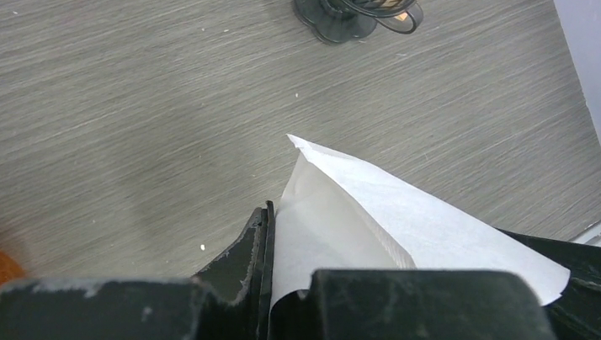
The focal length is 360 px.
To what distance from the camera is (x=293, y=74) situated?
36.8cm

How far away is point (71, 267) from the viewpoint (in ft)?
0.98

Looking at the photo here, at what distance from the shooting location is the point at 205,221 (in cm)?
33.5

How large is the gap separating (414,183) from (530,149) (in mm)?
174

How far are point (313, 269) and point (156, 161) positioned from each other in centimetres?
27.6

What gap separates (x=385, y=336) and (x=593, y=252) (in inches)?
5.00

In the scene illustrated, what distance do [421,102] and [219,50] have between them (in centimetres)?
22.7

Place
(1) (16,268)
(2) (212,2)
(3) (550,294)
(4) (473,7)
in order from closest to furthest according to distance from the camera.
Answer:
1. (3) (550,294)
2. (1) (16,268)
3. (2) (212,2)
4. (4) (473,7)

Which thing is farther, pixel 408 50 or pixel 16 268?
pixel 408 50

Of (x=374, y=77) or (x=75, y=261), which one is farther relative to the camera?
(x=374, y=77)

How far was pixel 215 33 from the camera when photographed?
0.34 metres

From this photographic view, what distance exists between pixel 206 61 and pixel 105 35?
0.295 feet

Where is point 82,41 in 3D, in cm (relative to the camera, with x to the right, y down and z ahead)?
(-19.0, -11.2, 30.8)

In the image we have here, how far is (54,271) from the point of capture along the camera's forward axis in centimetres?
29.4

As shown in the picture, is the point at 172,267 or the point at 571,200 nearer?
the point at 172,267

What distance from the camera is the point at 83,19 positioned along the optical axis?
1.012 feet

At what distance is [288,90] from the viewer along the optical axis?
36.5 centimetres

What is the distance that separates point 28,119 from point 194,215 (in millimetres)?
160

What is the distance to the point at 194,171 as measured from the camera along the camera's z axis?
0.33 meters

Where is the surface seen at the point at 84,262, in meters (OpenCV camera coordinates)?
(-0.186, 0.079, 0.302)

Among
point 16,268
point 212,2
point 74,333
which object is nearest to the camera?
point 74,333

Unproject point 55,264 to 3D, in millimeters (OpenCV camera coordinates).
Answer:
(-208, 80, 294)

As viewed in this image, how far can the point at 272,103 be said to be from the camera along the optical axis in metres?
0.36
